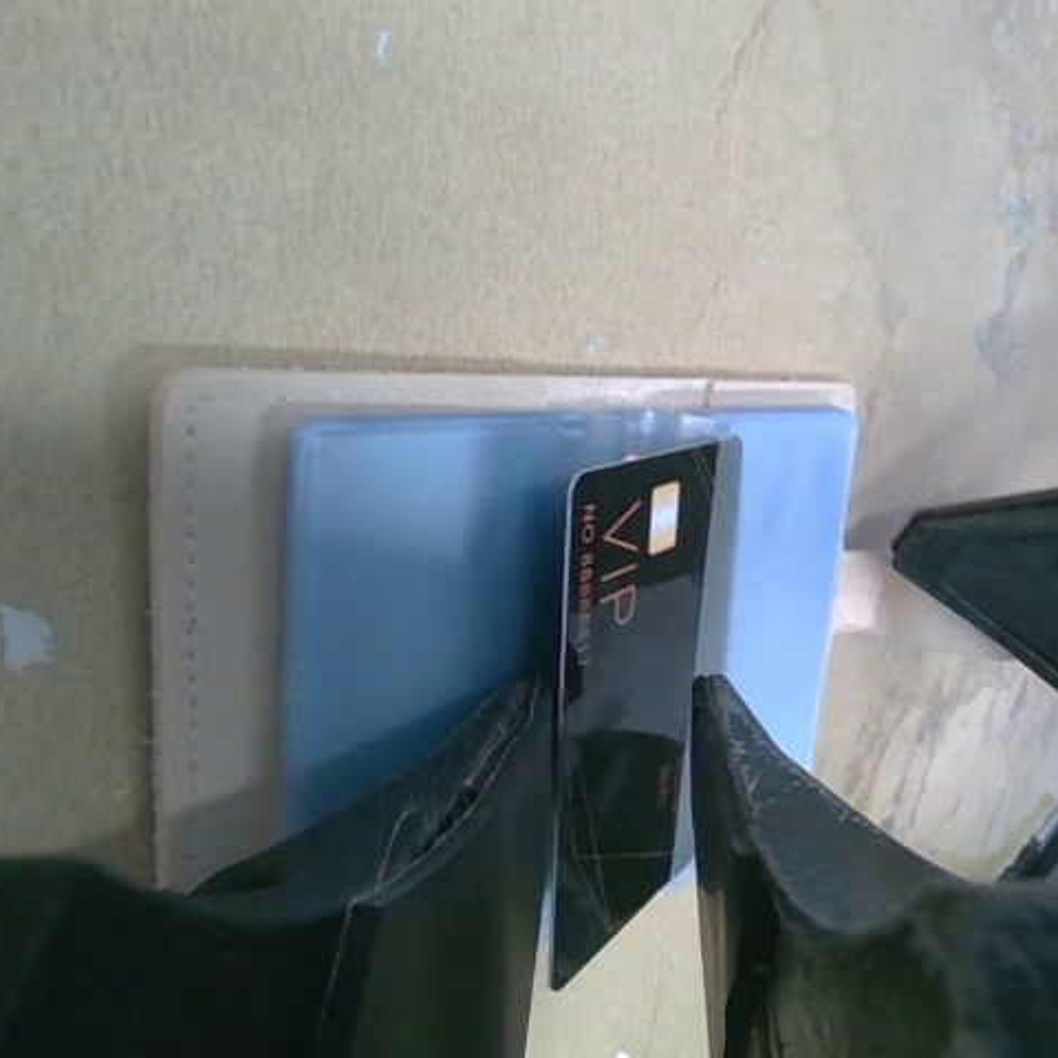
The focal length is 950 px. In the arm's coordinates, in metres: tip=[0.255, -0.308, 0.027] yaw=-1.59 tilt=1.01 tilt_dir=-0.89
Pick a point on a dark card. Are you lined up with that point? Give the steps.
Dark card: pixel (646, 497)
Going straight down, the gripper lands at: (602, 691)
Offset right in the picture ≈ 0.008 m
Offset up in the picture ≈ 0.030 m
Picture right, in the arm's axes = (cos(yaw), sin(yaw)) = (cos(-1.59), sin(-1.59)) = (-0.019, -1.000)
Picture up, in the arm's axes = (-sin(yaw), cos(yaw)) = (1.000, -0.019)
Move = offset right · picture right + offset up · picture up = 0.008 · (-0.019, -1.000) + 0.030 · (1.000, -0.019) = (0.030, -0.009) m
Target = tip + move = (0.255, -0.308) + (0.030, -0.009) = (0.285, -0.317) m
Length of the move = √(0.030² + (-0.009)²) = 0.031 m
Lined up (within 0.02 m)? 0.031 ≥ 0.02, so no
